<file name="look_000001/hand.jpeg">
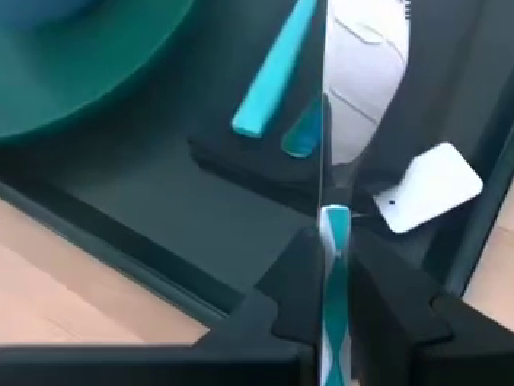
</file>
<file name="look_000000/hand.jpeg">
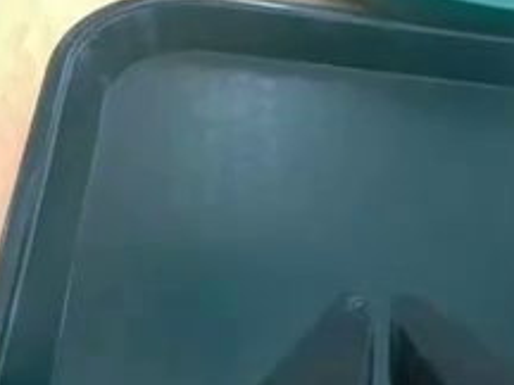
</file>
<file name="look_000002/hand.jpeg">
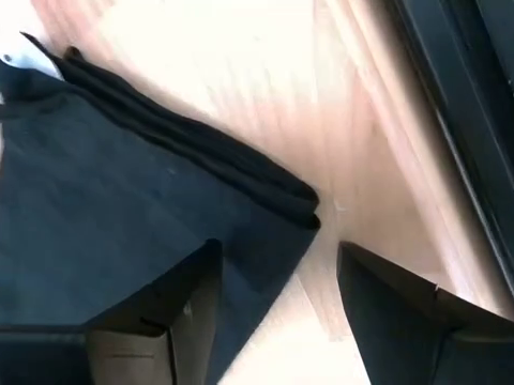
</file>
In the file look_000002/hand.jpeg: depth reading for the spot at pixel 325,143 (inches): 4.5
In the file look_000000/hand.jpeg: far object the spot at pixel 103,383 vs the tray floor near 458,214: tray floor near 458,214
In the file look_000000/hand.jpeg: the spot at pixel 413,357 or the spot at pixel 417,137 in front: spot at pixel 413,357
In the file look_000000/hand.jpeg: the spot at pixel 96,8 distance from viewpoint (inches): 15.2
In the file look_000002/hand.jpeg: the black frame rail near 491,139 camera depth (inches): 3.9
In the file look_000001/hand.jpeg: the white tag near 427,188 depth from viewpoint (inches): 8.5
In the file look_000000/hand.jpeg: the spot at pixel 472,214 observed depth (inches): 12.7
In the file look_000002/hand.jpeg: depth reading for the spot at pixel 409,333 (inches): 2.6
